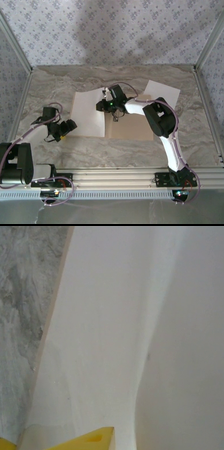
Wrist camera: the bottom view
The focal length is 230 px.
[request] At what distance from the camera does the file at (111, 328) appear, in meters?
[reply] Approximately 0.142 m.
[request] How far apart sideways are the gripper tips and the file at (111, 328), and in what direction, in meters?
[reply] Left by 0.008 m.
[request] how about the file at (111, 328), up or down from the gripper's centerline in the gripper cam?
[reply] Up.
